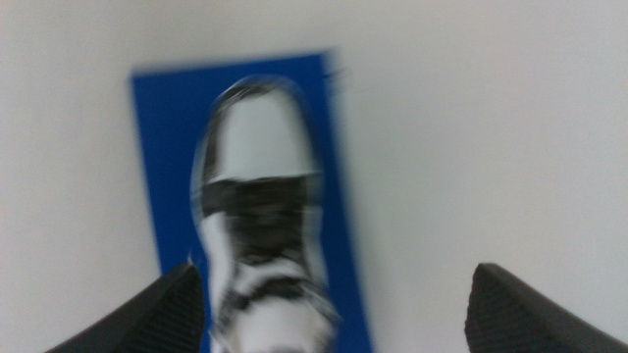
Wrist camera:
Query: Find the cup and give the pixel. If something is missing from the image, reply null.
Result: null
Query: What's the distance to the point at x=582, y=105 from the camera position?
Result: 28 cm
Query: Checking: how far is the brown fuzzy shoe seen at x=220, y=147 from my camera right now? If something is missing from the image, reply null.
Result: null
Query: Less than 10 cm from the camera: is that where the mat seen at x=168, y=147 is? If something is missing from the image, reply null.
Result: No
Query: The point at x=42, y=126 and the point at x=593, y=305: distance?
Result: 32 cm
